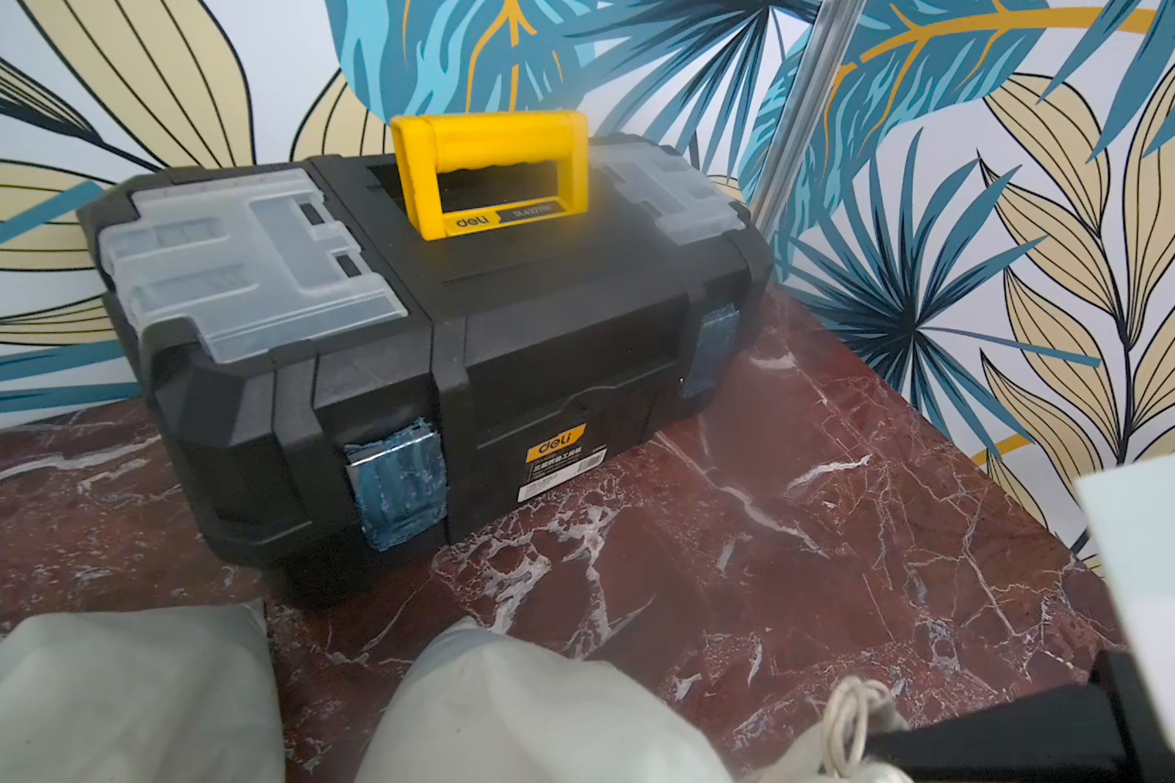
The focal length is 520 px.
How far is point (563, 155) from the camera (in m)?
0.344
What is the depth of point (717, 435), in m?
0.537
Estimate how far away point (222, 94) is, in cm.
32.5
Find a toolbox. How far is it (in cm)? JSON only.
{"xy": [385, 380], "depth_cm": 25.1}
